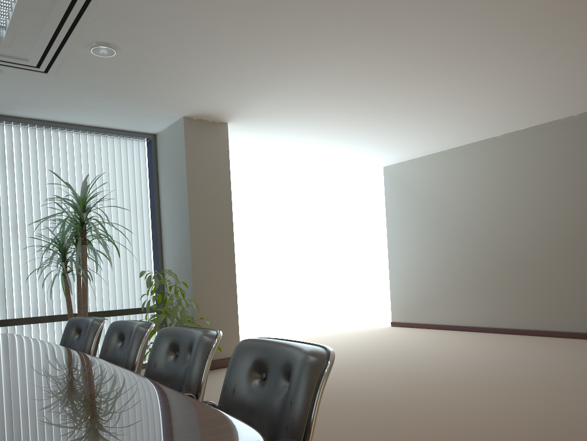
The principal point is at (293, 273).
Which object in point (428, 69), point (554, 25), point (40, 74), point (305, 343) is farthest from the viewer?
point (428, 69)

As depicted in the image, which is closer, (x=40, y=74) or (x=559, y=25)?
(x=559, y=25)

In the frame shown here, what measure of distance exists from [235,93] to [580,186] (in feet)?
15.7

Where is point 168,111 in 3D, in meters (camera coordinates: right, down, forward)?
(-1.43, -1.86, 5.78)

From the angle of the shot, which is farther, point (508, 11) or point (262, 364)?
point (508, 11)

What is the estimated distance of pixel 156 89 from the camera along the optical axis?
510 cm

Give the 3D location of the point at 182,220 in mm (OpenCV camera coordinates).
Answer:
(-1358, -652, 6158)

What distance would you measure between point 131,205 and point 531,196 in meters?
5.64

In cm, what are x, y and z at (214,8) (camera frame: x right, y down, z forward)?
(-57, -191, 364)

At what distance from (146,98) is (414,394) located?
4.01 m

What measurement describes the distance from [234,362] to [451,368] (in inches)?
156

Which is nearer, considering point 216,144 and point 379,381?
point 379,381

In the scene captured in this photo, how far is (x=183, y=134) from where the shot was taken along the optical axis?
602 centimetres

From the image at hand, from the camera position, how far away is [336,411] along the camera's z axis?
4.01 m

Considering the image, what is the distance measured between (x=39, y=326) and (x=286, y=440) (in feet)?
17.1

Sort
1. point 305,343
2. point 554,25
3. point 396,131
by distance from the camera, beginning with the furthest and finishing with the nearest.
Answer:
point 396,131, point 554,25, point 305,343

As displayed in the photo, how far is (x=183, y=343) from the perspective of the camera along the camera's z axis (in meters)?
2.59

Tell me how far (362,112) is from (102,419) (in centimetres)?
561

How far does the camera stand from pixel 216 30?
395 cm

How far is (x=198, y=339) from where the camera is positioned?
237cm

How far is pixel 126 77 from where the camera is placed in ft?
15.6

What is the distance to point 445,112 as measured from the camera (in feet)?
21.0

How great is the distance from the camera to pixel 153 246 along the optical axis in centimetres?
674
